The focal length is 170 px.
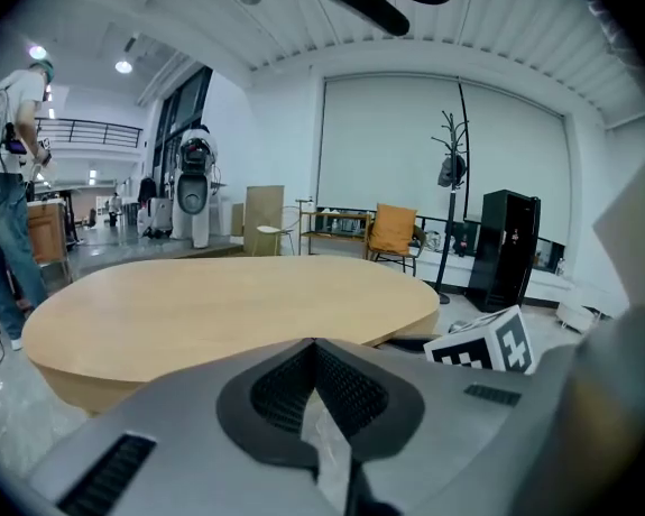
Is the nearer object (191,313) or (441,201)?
(191,313)

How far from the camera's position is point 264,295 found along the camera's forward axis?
32.6 cm

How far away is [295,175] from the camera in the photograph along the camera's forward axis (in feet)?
6.42

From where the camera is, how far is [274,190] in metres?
2.07

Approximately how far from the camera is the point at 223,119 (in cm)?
213.2

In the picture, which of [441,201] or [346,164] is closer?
[441,201]

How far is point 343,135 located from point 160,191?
206.37 inches

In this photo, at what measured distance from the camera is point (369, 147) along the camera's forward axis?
1793 mm

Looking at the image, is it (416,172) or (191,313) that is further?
(416,172)

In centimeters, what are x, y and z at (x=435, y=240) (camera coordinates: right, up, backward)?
(126.9, 19.2, -171.2)

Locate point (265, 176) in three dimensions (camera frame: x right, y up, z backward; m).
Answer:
(-0.767, 1.106, -2.089)

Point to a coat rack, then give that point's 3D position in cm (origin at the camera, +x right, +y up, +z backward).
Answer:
(452, 211), at (118.5, 41.9, -131.2)

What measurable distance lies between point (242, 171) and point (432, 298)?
269.5 centimetres

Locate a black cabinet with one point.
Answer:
(505, 243)

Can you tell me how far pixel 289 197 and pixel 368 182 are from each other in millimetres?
977

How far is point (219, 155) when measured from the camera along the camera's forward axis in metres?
2.27

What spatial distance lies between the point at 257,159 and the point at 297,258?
212.7 cm

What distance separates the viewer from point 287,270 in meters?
0.50

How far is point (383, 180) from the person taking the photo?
1823mm
